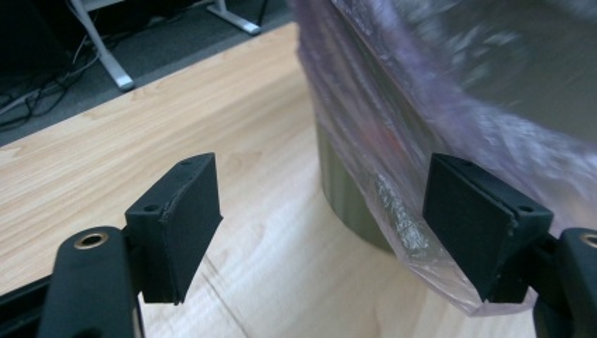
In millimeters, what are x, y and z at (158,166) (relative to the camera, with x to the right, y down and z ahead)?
(-125, -1, 274)

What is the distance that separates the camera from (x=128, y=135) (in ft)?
0.99

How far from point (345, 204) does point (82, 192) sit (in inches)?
8.73

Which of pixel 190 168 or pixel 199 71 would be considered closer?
pixel 190 168

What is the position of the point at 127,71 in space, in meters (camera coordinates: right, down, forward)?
(-0.887, -0.508, 1.581)

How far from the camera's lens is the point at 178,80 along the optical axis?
0.36 m

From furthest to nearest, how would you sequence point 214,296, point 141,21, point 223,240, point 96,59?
point 141,21
point 96,59
point 223,240
point 214,296

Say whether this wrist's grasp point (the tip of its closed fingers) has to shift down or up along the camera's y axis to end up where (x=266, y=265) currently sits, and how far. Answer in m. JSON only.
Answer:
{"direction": "down", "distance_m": 0.061}

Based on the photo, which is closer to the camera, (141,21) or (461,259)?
(461,259)

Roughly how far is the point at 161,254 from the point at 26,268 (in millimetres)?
227

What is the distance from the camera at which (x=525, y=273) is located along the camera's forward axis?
7.0 cm

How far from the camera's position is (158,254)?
0.07 metres

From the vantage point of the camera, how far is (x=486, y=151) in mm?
91

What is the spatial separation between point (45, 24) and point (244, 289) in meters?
1.59

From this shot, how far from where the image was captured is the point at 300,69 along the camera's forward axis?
0.37 metres

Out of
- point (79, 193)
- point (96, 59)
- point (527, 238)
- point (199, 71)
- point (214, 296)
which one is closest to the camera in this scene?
point (527, 238)

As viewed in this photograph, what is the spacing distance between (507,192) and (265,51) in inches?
14.86

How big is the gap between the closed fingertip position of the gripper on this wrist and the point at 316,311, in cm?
11.6

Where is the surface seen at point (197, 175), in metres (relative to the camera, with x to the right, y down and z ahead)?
(-0.028, 0.002, 0.085)

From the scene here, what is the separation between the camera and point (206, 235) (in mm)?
91

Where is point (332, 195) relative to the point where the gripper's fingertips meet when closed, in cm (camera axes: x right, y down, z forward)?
(1.6, 1.3, 11.4)

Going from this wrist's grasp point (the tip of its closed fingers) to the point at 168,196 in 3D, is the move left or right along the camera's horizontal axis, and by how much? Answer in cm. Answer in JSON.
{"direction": "left", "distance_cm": 4.1}

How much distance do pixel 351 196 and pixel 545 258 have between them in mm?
140

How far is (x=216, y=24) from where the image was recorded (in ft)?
6.25

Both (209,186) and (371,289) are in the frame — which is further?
(371,289)

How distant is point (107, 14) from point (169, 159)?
1934mm

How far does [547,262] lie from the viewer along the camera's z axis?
0.07 metres
